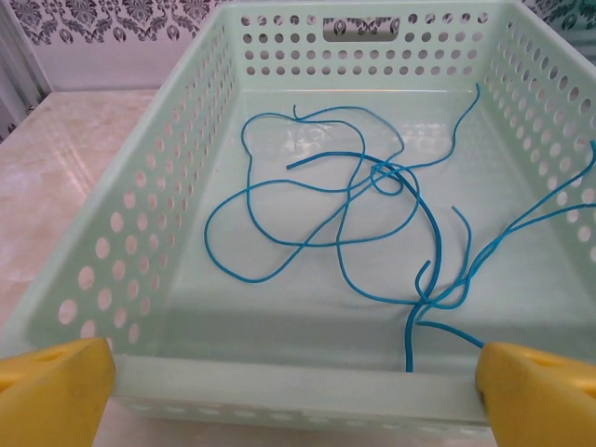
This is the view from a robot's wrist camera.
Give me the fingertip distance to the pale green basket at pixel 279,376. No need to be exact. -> 0.01 metres
